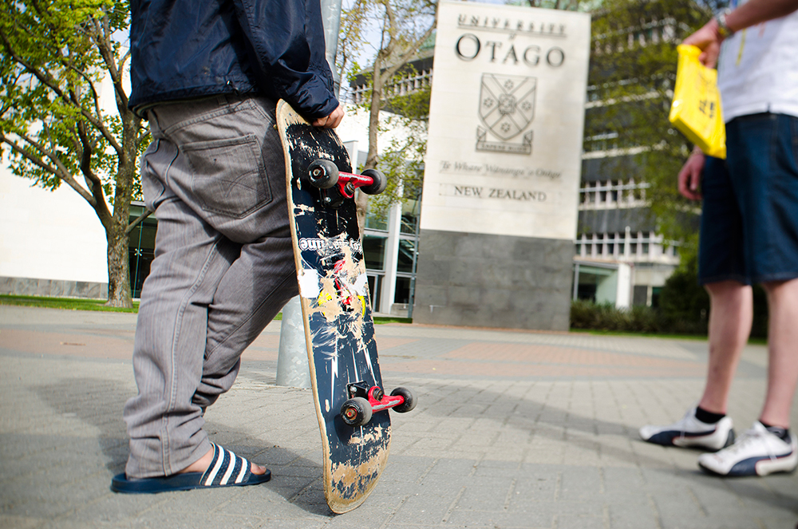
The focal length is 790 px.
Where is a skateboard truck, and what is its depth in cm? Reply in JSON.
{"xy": [342, 182], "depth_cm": 145.7}
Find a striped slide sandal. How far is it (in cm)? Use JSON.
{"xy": [189, 481], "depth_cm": 157.5}
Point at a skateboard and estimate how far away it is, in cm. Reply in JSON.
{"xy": [337, 311], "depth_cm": 145.9}
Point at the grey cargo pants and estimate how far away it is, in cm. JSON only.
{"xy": [203, 268], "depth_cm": 160.8}
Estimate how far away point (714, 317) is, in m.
0.84
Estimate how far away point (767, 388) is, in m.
0.81
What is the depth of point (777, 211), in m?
0.80
